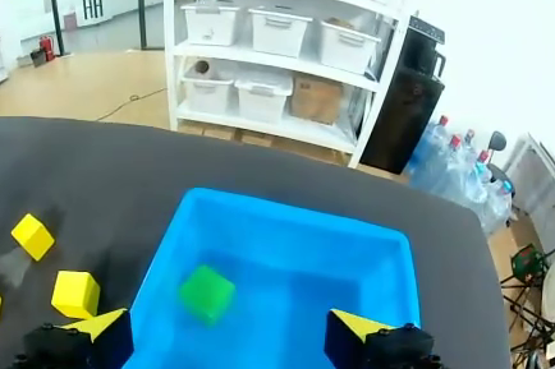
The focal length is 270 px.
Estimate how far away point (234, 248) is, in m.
0.221
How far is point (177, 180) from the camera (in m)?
0.296
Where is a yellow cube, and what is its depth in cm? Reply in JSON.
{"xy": [32, 235], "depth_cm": 20.2}
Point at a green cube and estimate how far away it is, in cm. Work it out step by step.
Location: (206, 293)
Edges: (187, 280), (226, 308)
Size in pixels = sqrt((226 - 187)^2 + (308 - 280)^2) = 48 px
True size: about 3.5 cm
Depth = focal length * true size / size in pixels = 270 * 3.5 / 48 = 19.7 cm
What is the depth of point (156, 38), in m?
2.569
